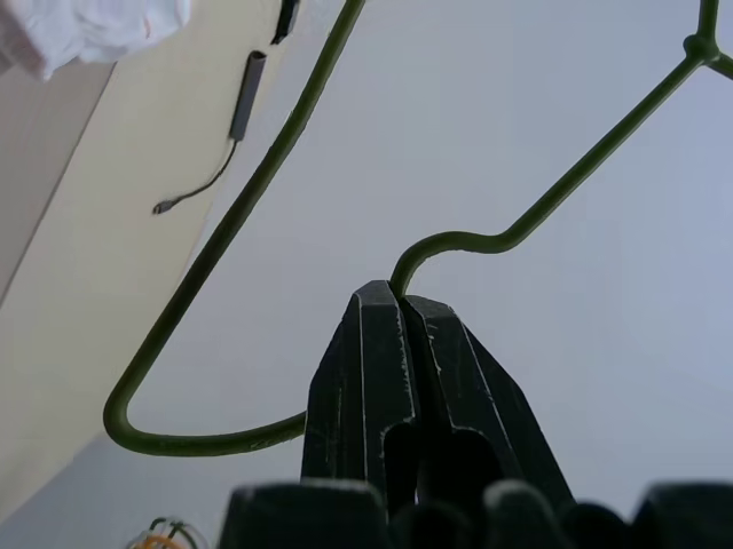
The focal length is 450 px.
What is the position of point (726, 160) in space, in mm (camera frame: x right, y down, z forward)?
(547, -170, 667)

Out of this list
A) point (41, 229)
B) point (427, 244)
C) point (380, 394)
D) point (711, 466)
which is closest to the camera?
point (380, 394)

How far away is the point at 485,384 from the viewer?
0.065 m

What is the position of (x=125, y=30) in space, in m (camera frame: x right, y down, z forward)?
(-0.124, -0.129, 0.235)

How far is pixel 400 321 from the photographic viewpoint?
75 millimetres

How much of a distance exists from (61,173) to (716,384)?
34.04 inches

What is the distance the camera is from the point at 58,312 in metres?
0.378

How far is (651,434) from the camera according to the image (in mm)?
663

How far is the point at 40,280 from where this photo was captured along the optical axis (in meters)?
0.323

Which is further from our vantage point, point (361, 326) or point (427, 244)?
point (427, 244)

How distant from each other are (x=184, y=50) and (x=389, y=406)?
16.60 inches

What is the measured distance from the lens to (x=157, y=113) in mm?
393

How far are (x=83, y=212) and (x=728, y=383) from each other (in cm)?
87.3

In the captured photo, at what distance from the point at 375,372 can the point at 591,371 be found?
681 mm

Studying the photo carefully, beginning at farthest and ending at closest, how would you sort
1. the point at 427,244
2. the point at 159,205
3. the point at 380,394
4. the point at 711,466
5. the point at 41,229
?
the point at 711,466 → the point at 159,205 → the point at 41,229 → the point at 427,244 → the point at 380,394

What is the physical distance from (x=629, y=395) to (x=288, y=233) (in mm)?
553

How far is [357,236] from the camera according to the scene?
0.673 metres

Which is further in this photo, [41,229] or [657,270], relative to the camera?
[657,270]

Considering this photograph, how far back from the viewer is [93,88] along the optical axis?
0.282 meters

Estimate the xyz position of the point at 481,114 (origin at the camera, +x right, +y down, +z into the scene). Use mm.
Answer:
(189, -249, 702)

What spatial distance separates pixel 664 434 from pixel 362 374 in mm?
787

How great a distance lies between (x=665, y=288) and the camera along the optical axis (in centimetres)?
66.2

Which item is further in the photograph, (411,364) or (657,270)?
(657,270)
